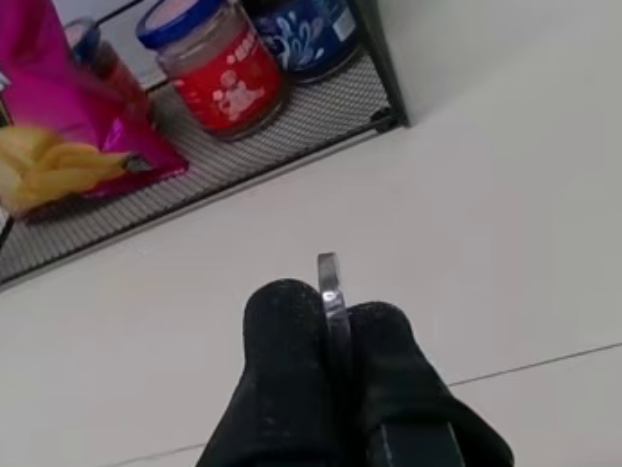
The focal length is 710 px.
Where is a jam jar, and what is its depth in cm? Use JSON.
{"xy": [207, 44], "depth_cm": 39.1}
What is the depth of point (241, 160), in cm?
41.2
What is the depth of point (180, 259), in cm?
37.6
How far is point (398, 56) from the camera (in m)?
0.415
